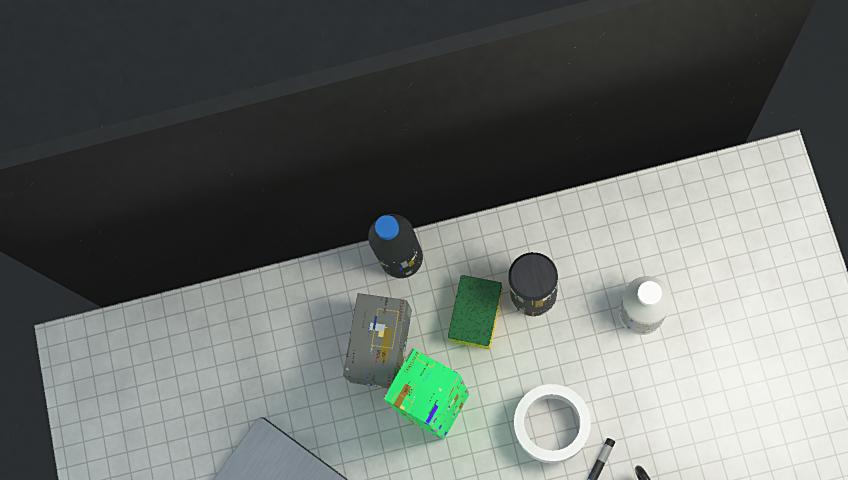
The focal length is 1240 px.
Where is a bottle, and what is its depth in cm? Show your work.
Position in the image: (396, 246)
Endpoints: (376, 256), (415, 236)
Span in the image = √((415 − 376)² + (256 − 236)²) = 44 px
True span ≈ 5.9 cm
Depth = focal length × true span / span in the image = 1240 × 5.9 / 44 = 166.3 cm
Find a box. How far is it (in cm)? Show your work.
Position in the image: (377, 340)
Endpoints: (370, 385), (385, 297)
Span in the image = √((385 − 370)² + (385 − 297)²) = 89 px
True span ≈ 12.3 cm
Depth = focal length × true span / span in the image = 1240 × 12.3 / 89 = 171.4 cm
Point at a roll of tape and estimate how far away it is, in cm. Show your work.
Position in the image: (554, 394)
Endpoints: (517, 406), (586, 440)
Span in the image = √((586 − 517)² + (440 − 406)²) = 77 px
True span ≈ 10.3 cm
Depth = focal length × true span / span in the image = 1240 × 10.3 / 77 = 165.9 cm
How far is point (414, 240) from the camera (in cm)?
167.5
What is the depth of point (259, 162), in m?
1.691
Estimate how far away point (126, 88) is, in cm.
264.8
